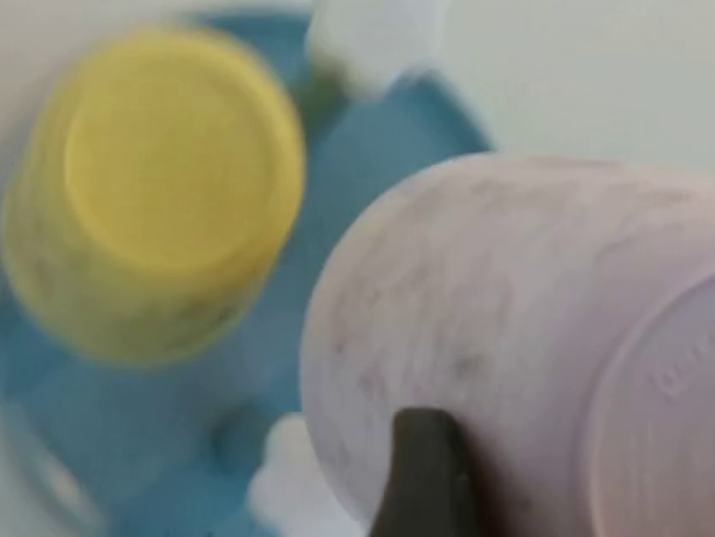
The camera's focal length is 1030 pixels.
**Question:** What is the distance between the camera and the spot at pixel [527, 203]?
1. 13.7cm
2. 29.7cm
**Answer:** 1. 13.7cm

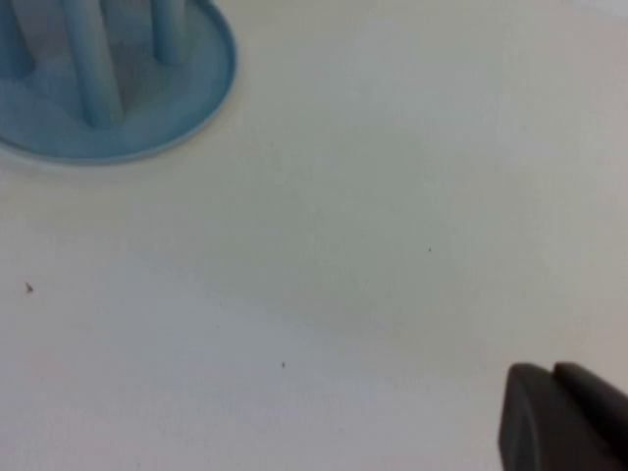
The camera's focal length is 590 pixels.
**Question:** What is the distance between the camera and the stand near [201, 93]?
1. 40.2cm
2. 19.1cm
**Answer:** 1. 40.2cm

